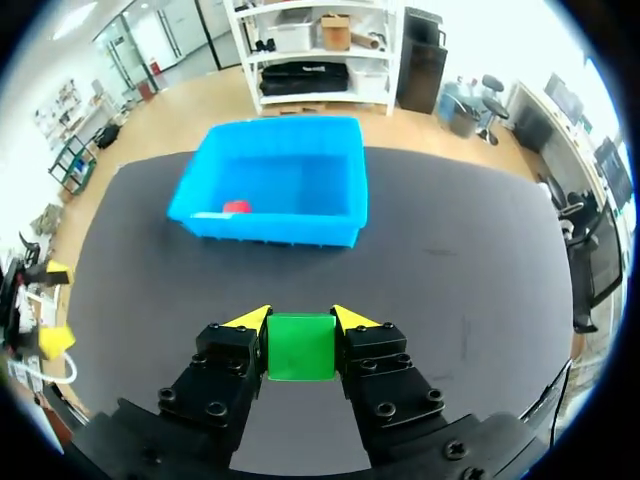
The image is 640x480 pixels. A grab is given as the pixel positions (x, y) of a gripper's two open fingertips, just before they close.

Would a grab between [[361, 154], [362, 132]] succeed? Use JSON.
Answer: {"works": false, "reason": "finger_hits_object"}

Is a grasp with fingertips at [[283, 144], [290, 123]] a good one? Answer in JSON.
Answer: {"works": true}

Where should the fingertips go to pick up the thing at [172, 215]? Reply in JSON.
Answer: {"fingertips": [[260, 252], [266, 208]]}

